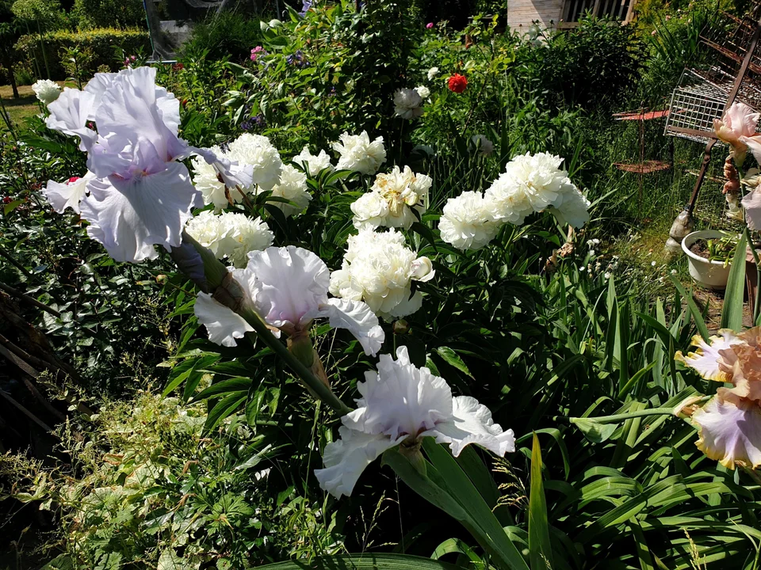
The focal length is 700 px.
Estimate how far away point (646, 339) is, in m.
1.405
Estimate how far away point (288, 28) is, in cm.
239.7
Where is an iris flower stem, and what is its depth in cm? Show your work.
Position in the image: (265, 332)
Edges: (182, 234), (341, 413)
Span in the image = sqrt((341 - 182)^2 + (413 - 234)^2) = 239 px
Real span ≈ 20.4 cm
Depth = focal length * real span / span in the image = 700 * 20.4 / 239 = 59.7 cm
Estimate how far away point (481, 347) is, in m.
1.259
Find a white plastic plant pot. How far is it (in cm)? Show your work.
Position in the image: (703, 264)
Edges: (694, 232), (718, 290)
Span in the image = sqrt((718 - 694)^2 + (290 - 232)^2) = 63 px
Real span ≈ 20.9 cm
Depth = focal length * real span / span in the image = 700 * 20.9 / 63 = 232.2 cm
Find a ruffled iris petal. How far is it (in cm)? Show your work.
Position in the image: (139, 211)
Edges: (87, 230), (198, 192)
Span in the image = sqrt((198 - 87)^2 + (230 - 192)^2) = 117 px
Real span ≈ 9.5 cm
Depth = focal length * real span / span in the image = 700 * 9.5 / 117 = 56.8 cm
